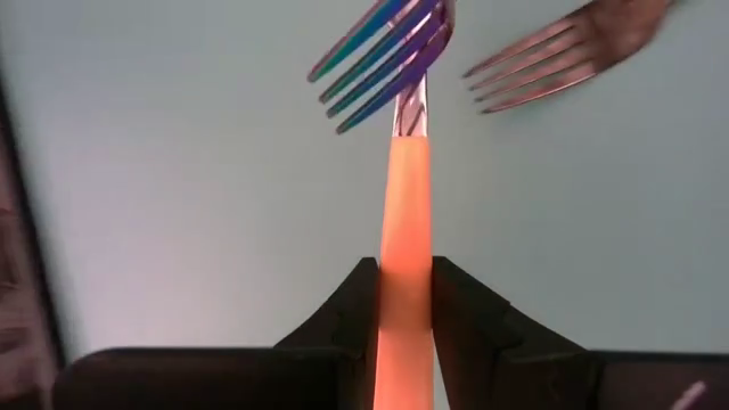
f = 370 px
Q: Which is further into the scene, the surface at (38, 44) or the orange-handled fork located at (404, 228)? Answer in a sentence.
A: As for the surface at (38, 44) and the orange-handled fork located at (404, 228), the farther away is the surface at (38, 44).
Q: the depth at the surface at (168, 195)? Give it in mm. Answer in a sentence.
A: The distance from the camera to the surface at (168, 195) is 264 mm.
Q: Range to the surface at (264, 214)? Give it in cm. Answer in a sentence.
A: The distance between the lens and the surface at (264, 214) is 22.3 cm.
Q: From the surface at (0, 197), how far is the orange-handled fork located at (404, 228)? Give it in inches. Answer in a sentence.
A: The straight-line distance between the surface at (0, 197) and the orange-handled fork located at (404, 228) is 17.6 in.
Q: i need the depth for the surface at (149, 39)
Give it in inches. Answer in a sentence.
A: The surface at (149, 39) appears at a camera distance of 10.4 in.
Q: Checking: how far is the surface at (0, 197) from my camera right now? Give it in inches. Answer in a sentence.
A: The distance between the lens and the surface at (0, 197) is 14.0 in.
